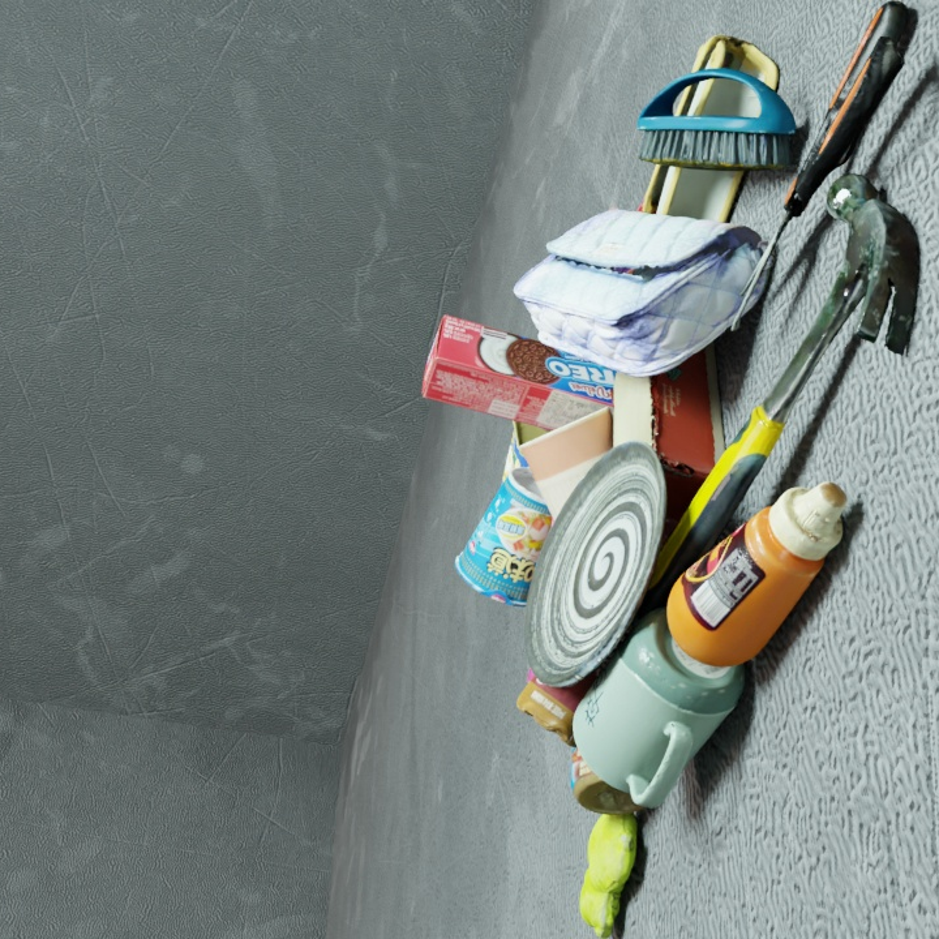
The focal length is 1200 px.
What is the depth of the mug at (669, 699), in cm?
76.8
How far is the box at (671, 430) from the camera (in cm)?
93.6
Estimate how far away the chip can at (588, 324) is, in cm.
114.0
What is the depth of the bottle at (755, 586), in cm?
69.9
